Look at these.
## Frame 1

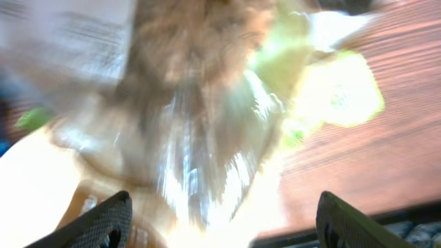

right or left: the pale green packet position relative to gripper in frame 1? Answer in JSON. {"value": "right"}
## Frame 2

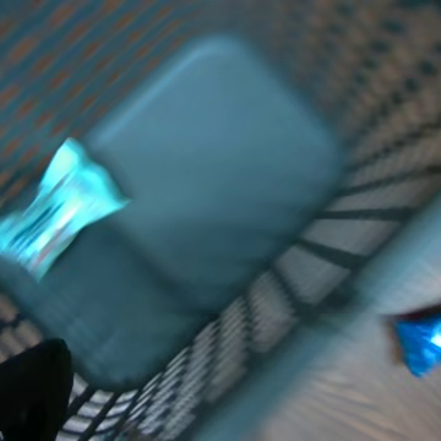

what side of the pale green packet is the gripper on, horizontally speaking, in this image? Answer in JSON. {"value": "right"}
